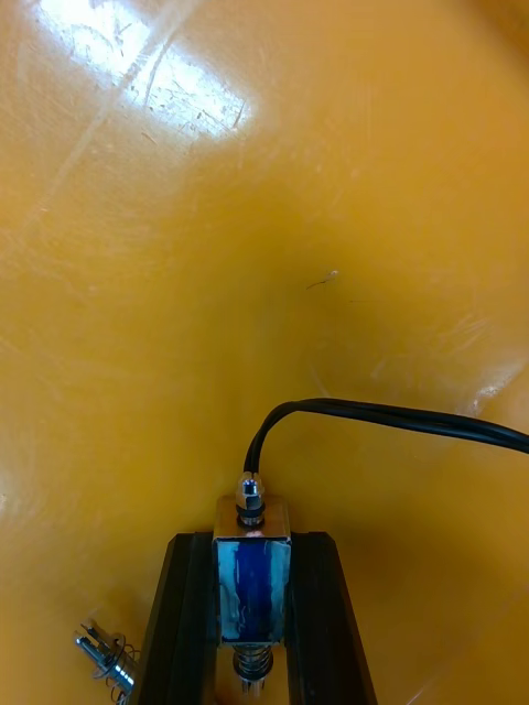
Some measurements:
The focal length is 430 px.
what depth is the yellow bin at (x=331, y=165) at
Answer in mm.
Answer: about 86mm
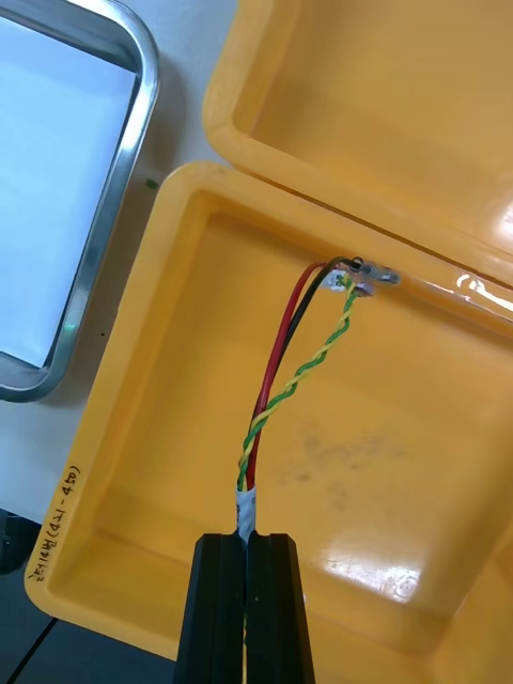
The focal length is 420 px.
what depth is the spot at pixel (x=354, y=201) at
Answer in mm.
Answer: about 219mm
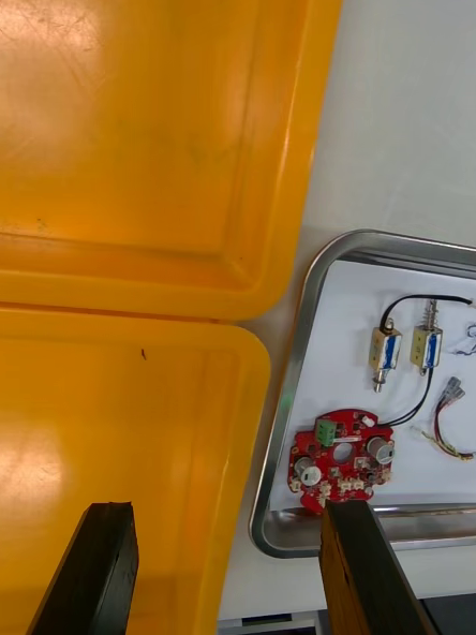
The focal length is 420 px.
what depth is the spot at pixel (x=80, y=60) at
Answer in mm.
Answer: about 217mm
